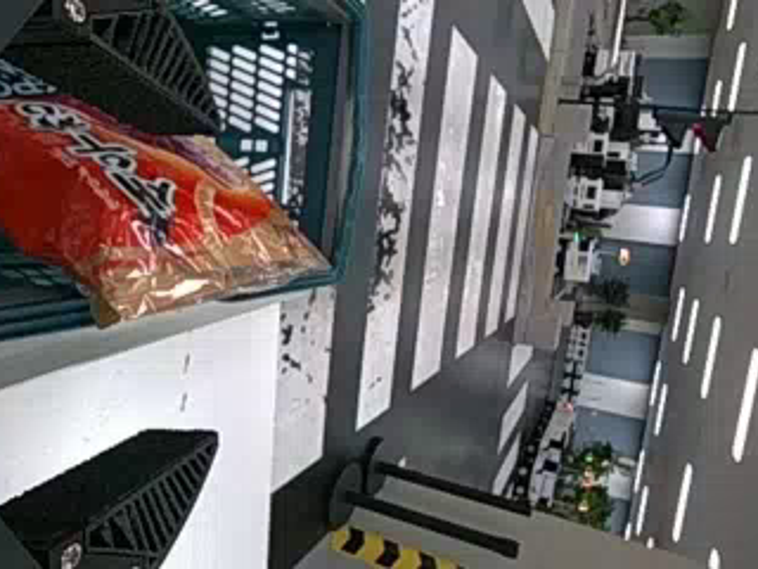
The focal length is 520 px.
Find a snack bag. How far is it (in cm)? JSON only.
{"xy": [129, 205], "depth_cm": 19.8}
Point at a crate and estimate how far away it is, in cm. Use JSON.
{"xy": [280, 48], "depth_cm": 39.1}
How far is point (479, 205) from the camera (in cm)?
412.8
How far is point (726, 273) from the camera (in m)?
7.573
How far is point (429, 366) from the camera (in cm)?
355.1
